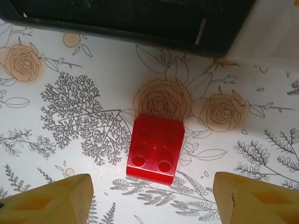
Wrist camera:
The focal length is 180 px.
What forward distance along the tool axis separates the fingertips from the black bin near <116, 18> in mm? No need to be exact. Approximately 24 mm.
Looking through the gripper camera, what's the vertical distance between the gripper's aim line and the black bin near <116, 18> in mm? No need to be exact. 75 mm up.
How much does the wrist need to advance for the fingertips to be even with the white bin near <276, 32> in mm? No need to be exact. Approximately 8 mm.
